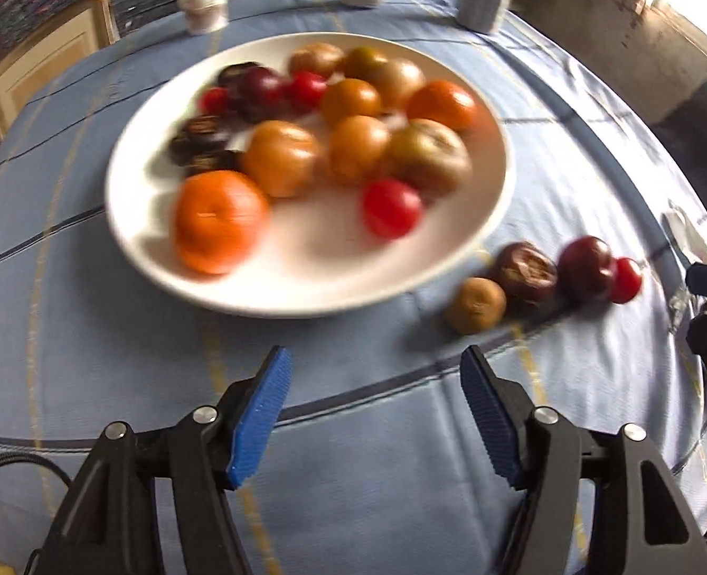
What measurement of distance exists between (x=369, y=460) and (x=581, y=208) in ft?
0.750

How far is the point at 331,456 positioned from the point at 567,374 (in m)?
0.135

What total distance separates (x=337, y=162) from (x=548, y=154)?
18.9 cm

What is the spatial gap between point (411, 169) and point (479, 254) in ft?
0.216

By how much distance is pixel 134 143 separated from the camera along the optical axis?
0.544 feet

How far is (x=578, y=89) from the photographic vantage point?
0.281 metres

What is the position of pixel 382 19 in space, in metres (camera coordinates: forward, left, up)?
(0.318, -0.032, 0.349)

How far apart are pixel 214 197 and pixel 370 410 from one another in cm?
11.7

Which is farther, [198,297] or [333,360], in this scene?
[333,360]

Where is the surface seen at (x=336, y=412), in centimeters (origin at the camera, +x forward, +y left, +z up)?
(14.4, 0.8, -5.8)

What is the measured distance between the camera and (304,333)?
158mm

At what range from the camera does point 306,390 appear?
14.7 cm

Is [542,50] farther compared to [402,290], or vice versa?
[542,50]

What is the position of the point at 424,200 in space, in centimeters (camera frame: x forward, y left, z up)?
(17.5, -3.9, 4.9)

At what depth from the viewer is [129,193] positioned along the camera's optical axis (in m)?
0.153

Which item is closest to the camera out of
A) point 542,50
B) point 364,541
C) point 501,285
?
point 364,541

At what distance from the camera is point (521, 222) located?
19.1 centimetres

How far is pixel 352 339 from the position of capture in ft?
0.518

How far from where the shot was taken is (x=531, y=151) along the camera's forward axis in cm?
22.2

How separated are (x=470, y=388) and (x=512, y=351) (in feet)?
0.221

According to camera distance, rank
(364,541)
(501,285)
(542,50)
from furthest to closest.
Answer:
(542,50) > (501,285) > (364,541)

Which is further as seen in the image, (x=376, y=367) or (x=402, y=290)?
(x=376, y=367)

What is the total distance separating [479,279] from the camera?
148mm
